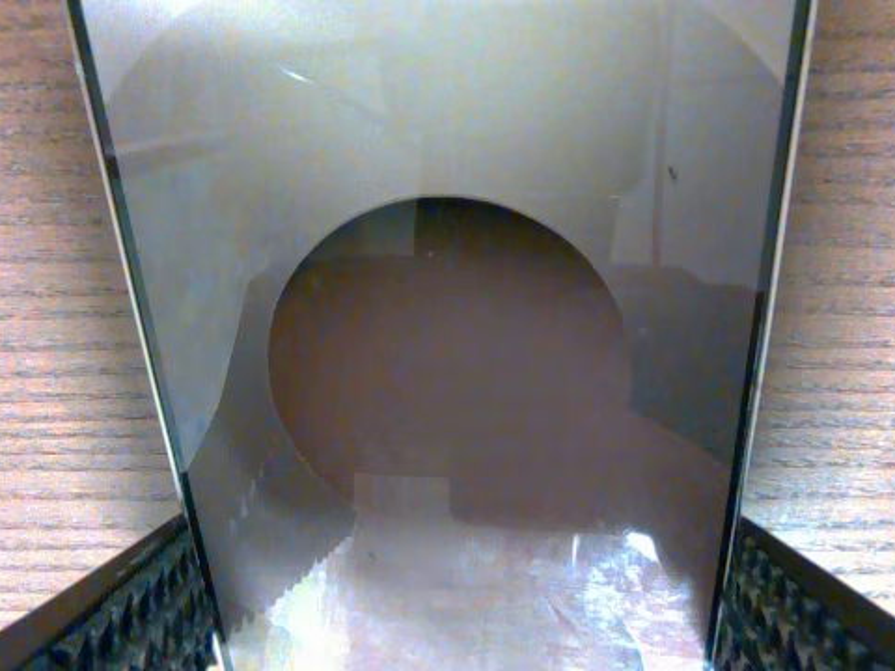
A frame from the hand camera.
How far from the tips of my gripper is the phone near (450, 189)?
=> 5.7 centimeters from the fingertips.
